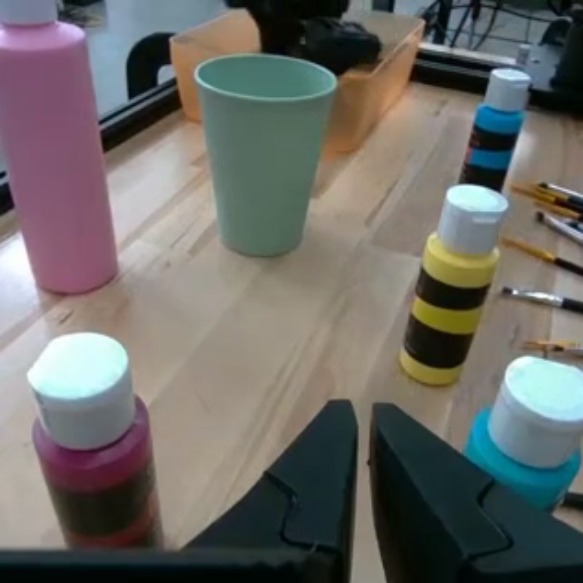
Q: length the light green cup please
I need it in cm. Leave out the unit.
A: 12.5
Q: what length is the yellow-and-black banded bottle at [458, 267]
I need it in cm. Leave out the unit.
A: 10.0
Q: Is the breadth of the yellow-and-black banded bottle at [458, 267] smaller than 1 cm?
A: No.
